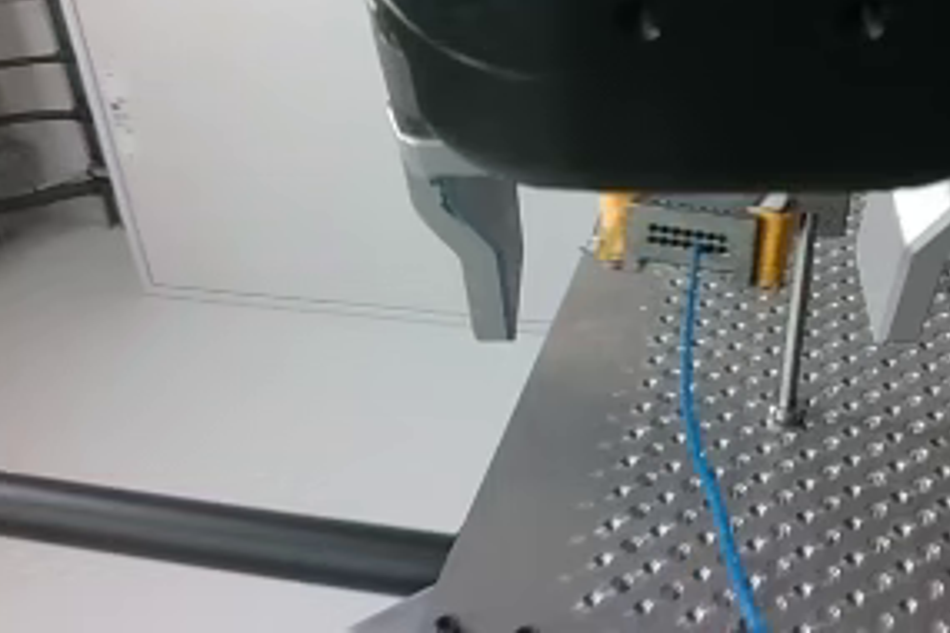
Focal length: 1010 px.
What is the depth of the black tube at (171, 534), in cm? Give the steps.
True span: about 2.8 cm
Opposite edges: (168, 560), (177, 497)
Span in the image = sqrt((177 - 168)^2 + (560 - 497)^2) = 64 px
Distance = focal length * true span / span in the image = 1010 * 2.8 / 64 = 44.2 cm
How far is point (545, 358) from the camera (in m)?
0.539
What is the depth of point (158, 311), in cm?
185.6
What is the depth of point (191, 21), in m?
1.575
